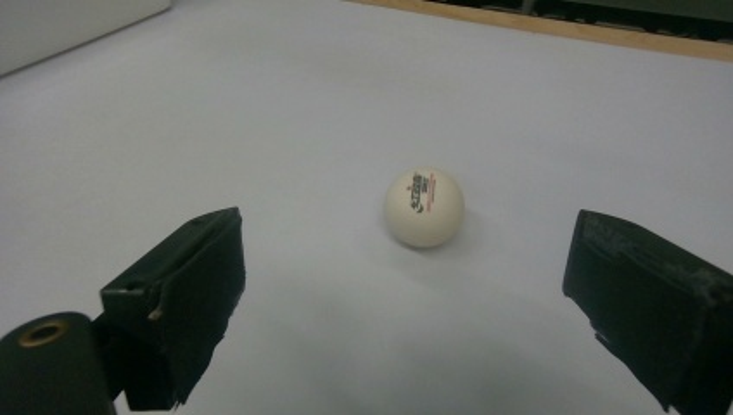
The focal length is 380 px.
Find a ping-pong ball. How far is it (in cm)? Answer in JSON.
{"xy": [424, 203], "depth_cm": 17.2}
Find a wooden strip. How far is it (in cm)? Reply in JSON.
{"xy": [695, 47], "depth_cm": 37.4}
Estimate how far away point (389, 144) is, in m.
0.262
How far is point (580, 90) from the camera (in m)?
0.300
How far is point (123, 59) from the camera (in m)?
0.376
